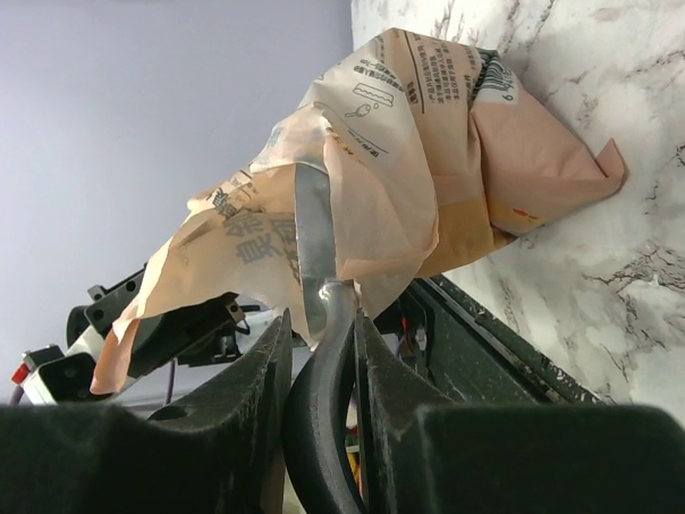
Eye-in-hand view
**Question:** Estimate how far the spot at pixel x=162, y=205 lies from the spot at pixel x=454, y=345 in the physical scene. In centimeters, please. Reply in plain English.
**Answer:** The estimated distance from the spot at pixel x=162, y=205 to the spot at pixel x=454, y=345 is 57.1cm.

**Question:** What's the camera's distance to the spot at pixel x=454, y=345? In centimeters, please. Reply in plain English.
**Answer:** The estimated depth of the spot at pixel x=454, y=345 from the camera is 42.2cm.

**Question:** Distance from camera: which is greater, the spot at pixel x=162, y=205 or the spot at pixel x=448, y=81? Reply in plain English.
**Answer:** Of the pair the spot at pixel x=162, y=205 and the spot at pixel x=448, y=81, the one farther out is the spot at pixel x=162, y=205.

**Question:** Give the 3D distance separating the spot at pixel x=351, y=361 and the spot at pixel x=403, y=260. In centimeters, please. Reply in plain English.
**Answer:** The straight-line distance between the spot at pixel x=351, y=361 and the spot at pixel x=403, y=260 is 6.3cm.

